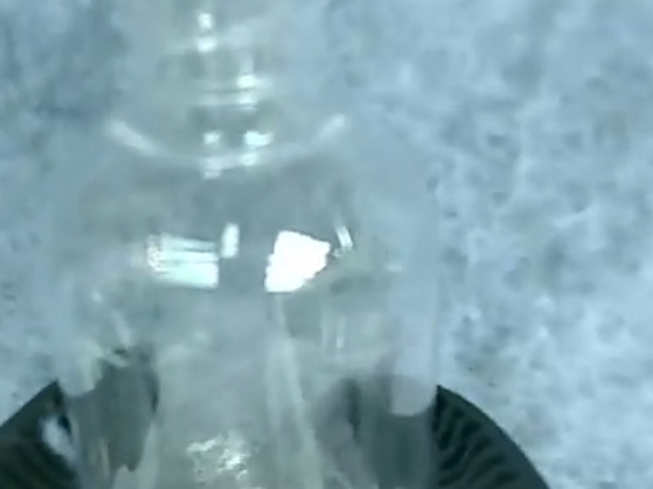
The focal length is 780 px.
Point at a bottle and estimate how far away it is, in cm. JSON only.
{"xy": [244, 266], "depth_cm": 9.8}
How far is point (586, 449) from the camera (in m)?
0.119
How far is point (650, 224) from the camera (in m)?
0.100
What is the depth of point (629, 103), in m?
0.093
